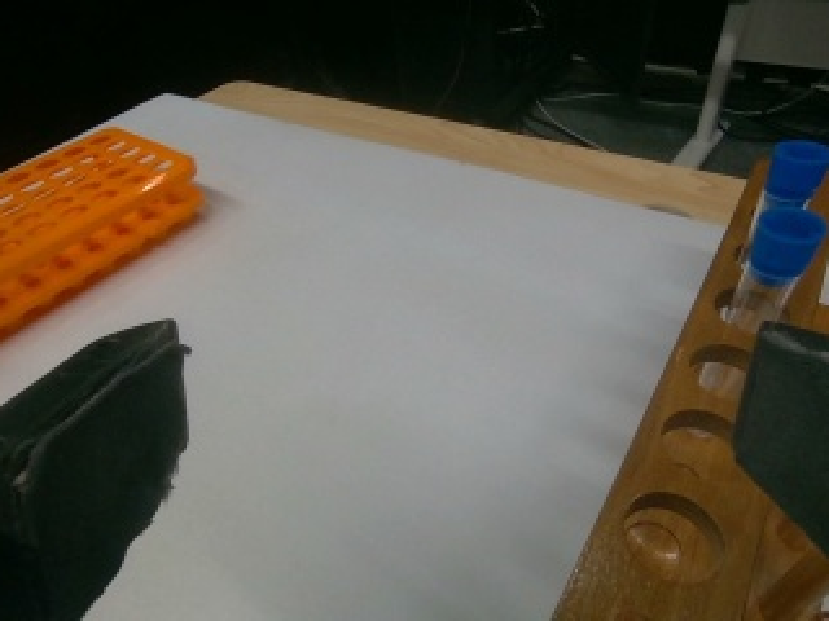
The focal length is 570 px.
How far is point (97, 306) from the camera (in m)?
0.367
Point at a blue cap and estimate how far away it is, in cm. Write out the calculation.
Location: (791, 228)
Edges: (765, 280), (799, 210)
Size in pixels = sqrt((799 - 765)^2 + (280 - 210)^2) = 78 px
Actual size: about 2.1 cm
Depth = focal length * actual size / size in pixels = 570 * 2.1 / 78 = 15.3 cm
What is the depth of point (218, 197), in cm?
45.2
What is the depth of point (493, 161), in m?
0.486
